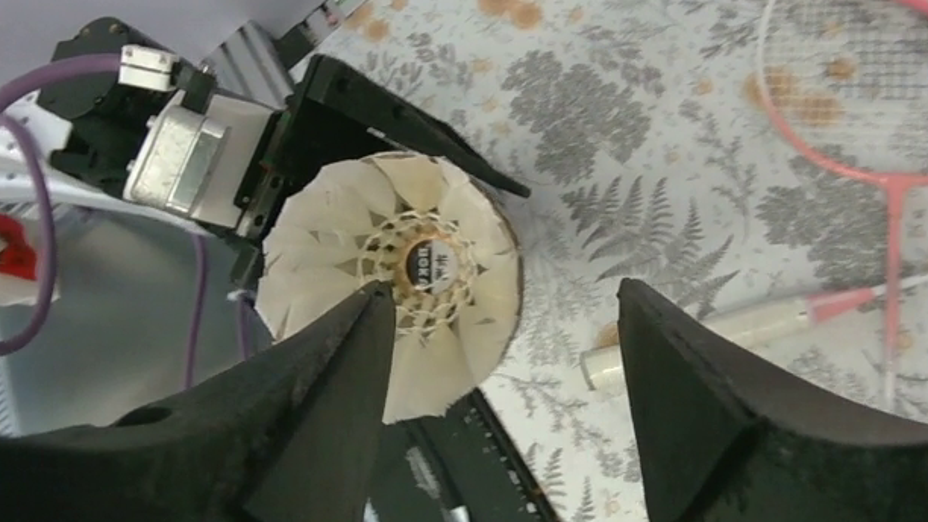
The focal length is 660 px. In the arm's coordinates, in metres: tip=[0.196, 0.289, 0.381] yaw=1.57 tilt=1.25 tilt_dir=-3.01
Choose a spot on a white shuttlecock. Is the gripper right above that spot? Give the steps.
White shuttlecock: pixel (391, 219)
Going straight down, the gripper lands at: (698, 400)
Gap right in the picture ≈ -0.036 m
Gap up in the picture ≈ 0.025 m
Picture right, in the arm's axes = (cos(yaw), sin(yaw)) = (cos(1.57), sin(1.57)) = (0.001, 1.000)
Picture up, in the arm's axes = (-sin(yaw), cos(yaw)) = (-1.000, 0.001)
Move = gap right × picture right + gap up × picture up = -0.036 × (0.001, 1.000) + 0.025 × (-1.000, 0.001) = (-0.025, -0.036) m
Goal = tip + move = (0.196, 0.289) + (-0.025, -0.036) = (0.171, 0.253) m
Distance to move = √((-0.025)² + (-0.036)²) = 0.044 m
Lined up (within 0.02 m)? 0.044 ≥ 0.02, so no
